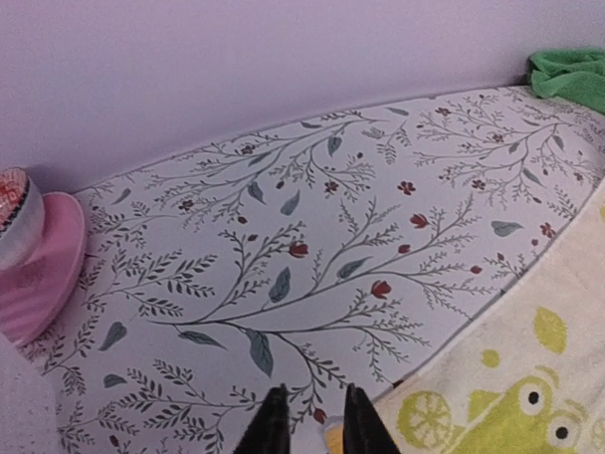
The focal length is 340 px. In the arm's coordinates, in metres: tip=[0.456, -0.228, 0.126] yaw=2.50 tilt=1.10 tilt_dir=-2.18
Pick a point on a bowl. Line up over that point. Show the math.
Bowl: pixel (21, 198)
Spot straight below the gripper: (328, 428)
Gap right in the picture: about -0.293 m
Gap up in the picture: about 0.157 m
Picture right, in the arm's axes = (cos(yaw), sin(yaw)) = (cos(2.50), sin(2.50)) = (-0.801, 0.598)
Picture up, in the arm's axes = (-sin(yaw), cos(yaw)) = (-0.598, -0.801)
Move = gap right * picture right + gap up * picture up = -0.293 * (-0.801, 0.598) + 0.157 * (-0.598, -0.801) = (0.141, -0.301) m
Goal = tip + move = (0.456, -0.228) + (0.141, -0.301) = (0.597, -0.529) m
Length of the move = sqrt(0.141^2 + (-0.301)^2) = 0.332 m
Lined up to begin with (within 0.02 m)? 0.332 >= 0.02, so no
